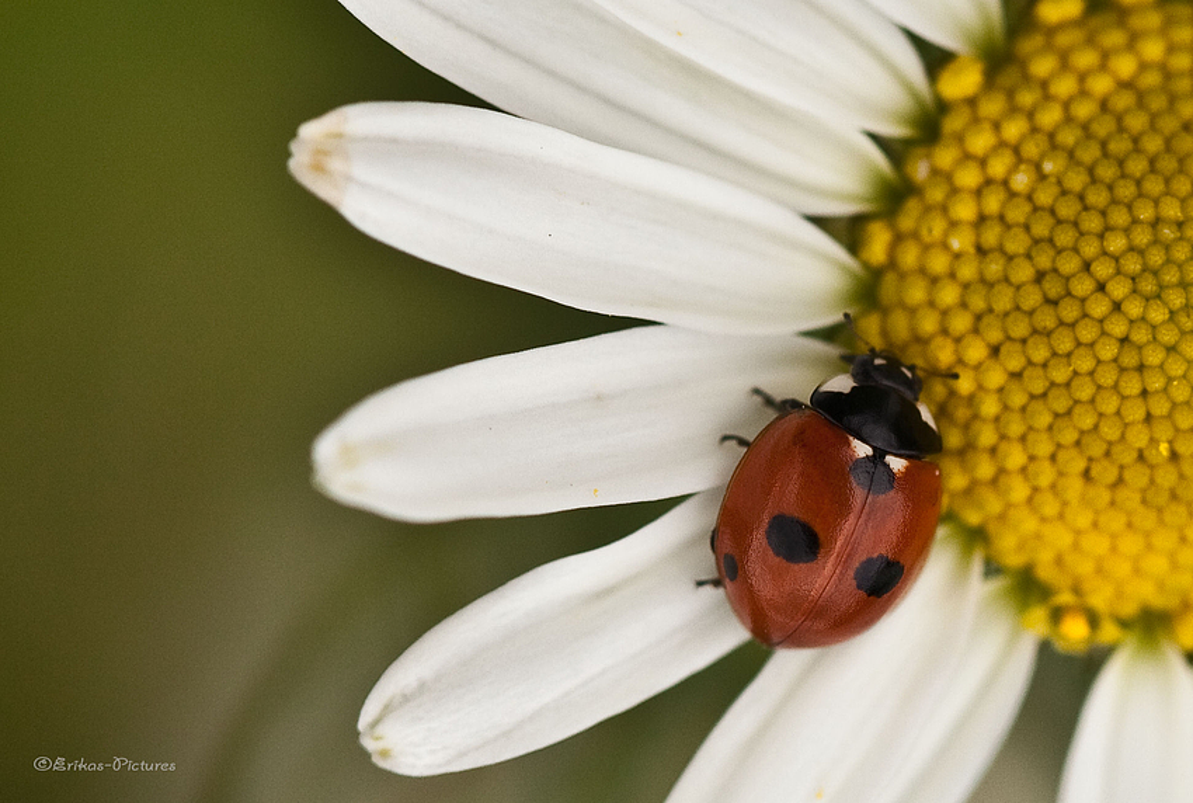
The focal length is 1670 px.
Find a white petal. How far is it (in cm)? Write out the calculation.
Location: (573, 218)
Edge pixels: (295, 142), (855, 294)
Apparent size = sqrt((855 - 295)^2 + (294 - 142)^2) = 580 px
Actual size: about 1.4 cm
Depth = focal length * actual size / apparent size = 1670 * 1.4 / 580 = 4.0 cm
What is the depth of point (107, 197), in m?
0.045
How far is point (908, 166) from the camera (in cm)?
4.4
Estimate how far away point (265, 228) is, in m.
0.045
